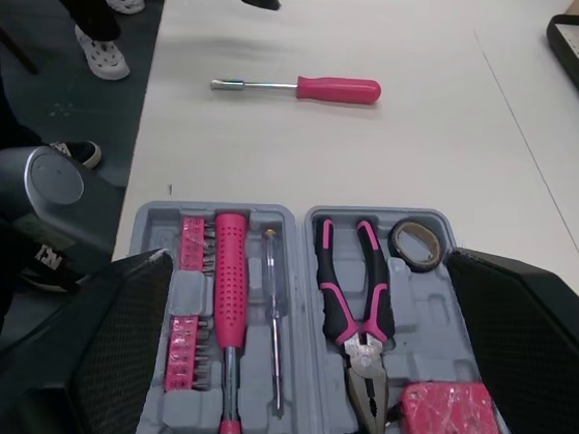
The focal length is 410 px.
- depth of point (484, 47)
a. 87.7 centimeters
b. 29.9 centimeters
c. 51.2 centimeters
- c. 51.2 centimeters
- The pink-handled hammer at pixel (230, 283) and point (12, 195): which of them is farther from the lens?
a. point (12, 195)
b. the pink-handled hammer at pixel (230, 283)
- a. point (12, 195)
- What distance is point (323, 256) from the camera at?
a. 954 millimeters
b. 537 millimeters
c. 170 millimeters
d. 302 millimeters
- d. 302 millimeters
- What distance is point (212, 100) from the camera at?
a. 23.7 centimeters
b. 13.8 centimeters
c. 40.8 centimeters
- c. 40.8 centimeters
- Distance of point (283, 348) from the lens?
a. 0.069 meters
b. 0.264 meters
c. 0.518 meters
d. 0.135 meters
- b. 0.264 meters
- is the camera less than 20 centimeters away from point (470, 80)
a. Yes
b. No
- b. No
